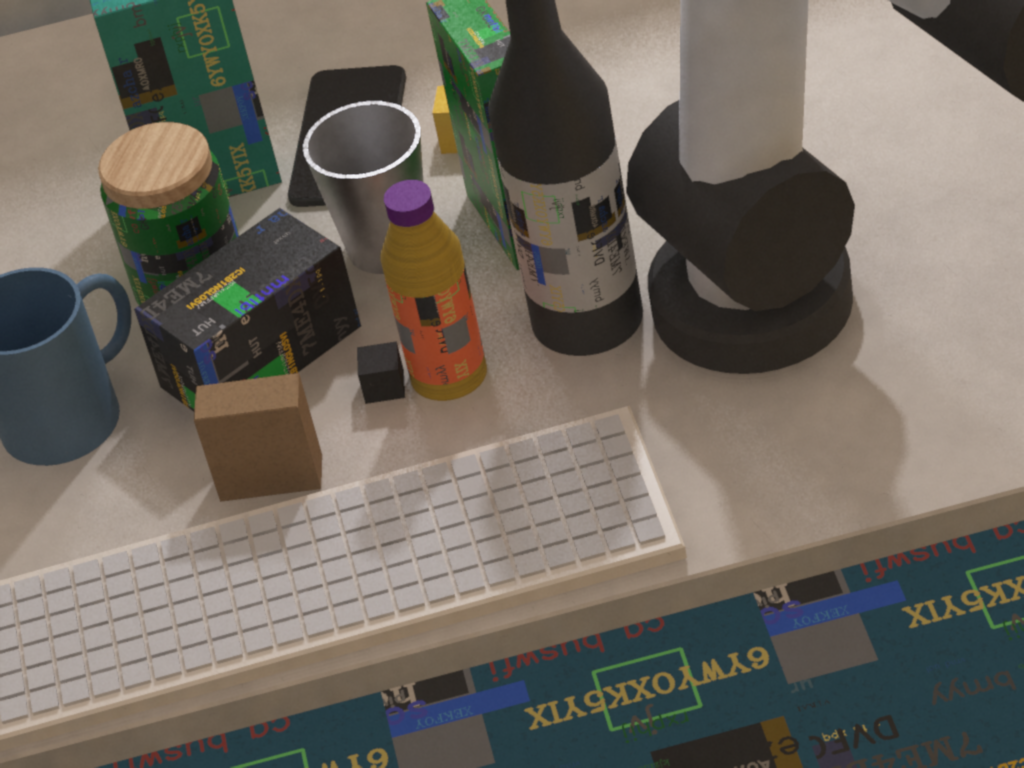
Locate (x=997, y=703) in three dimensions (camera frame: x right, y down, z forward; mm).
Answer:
(465, 306, 2667)

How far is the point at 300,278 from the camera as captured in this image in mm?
1831

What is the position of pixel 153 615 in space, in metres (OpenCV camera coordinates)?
(-0.220, 0.142, 1.711)

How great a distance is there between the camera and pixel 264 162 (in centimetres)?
200.2

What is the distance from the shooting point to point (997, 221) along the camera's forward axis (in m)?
1.875

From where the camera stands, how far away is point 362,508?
1750 millimetres

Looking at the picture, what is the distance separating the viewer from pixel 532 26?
168.1cm

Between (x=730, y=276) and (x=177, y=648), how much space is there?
41.1cm

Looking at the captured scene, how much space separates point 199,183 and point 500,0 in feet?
1.238

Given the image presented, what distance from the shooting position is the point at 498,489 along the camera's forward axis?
68.70 inches

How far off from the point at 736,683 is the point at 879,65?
892 mm

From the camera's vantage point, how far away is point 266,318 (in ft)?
5.990

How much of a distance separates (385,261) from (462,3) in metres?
0.200

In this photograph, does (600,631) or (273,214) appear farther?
(273,214)

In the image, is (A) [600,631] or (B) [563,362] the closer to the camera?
(A) [600,631]

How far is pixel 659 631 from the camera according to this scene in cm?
279.4

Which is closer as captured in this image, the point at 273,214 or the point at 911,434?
the point at 911,434

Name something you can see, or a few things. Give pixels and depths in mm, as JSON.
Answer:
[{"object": "mug", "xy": [59, 371], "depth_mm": 1795}, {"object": "box", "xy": [258, 437], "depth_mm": 1756}]
